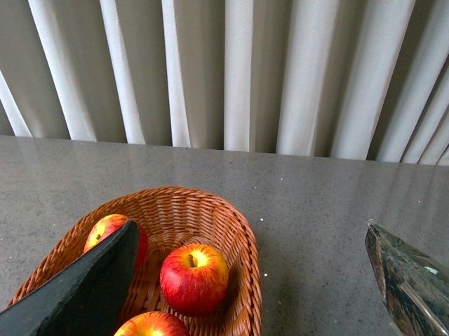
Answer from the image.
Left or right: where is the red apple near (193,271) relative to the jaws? left
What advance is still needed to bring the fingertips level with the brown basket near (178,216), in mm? 262
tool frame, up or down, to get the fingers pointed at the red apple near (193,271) down
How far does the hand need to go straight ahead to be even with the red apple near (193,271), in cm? 11.5
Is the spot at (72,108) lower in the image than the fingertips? no
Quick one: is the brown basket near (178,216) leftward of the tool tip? yes
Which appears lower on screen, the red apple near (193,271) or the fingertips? the red apple near (193,271)
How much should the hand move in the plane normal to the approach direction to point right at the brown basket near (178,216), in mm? left by 79, down by 208
